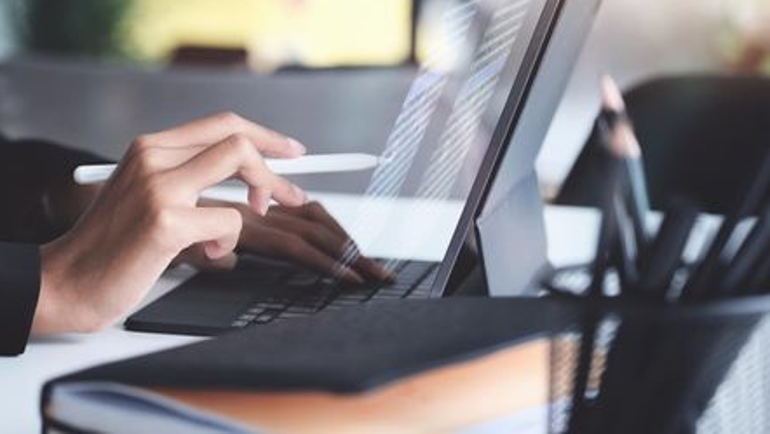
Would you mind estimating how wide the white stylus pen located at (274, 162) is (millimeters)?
9 millimeters or so.

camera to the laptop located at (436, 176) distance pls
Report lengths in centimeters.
Looks like 115.3 centimeters.

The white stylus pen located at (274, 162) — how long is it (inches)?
It measures roughly 6.5 inches.

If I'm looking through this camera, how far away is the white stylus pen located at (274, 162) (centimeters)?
Roughly 119.3 centimeters from the viewpoint.

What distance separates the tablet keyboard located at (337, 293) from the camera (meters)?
Maybe 1.217 meters.

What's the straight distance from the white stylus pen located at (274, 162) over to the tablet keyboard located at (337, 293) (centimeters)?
It's about 8.2 centimeters.

